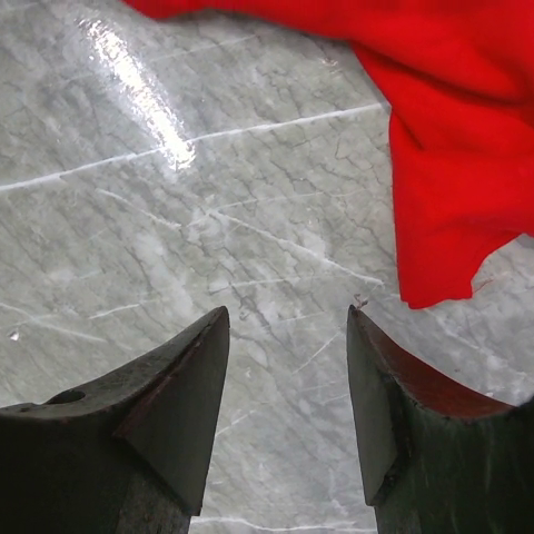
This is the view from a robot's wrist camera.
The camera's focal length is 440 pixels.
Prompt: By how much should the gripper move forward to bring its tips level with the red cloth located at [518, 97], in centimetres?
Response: 9.0 centimetres

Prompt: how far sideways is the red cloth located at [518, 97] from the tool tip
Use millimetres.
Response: right 96 millimetres

